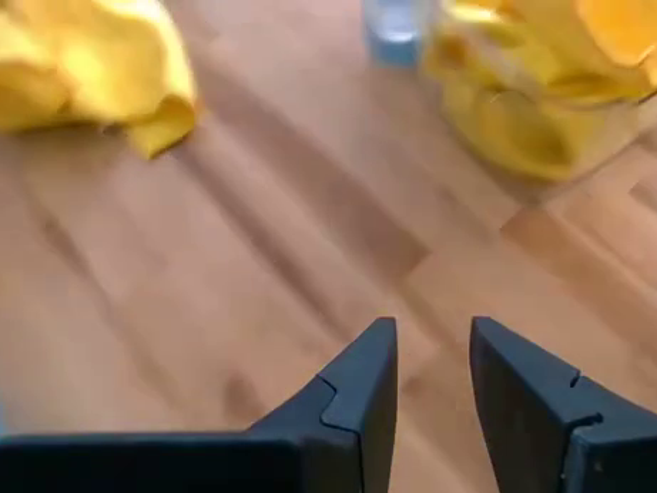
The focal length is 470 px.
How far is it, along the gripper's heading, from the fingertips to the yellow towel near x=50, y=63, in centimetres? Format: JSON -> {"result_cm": 26.6}
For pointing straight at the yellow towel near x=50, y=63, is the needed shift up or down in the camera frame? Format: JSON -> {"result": "up"}
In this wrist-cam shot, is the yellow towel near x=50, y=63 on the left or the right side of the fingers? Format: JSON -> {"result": "left"}
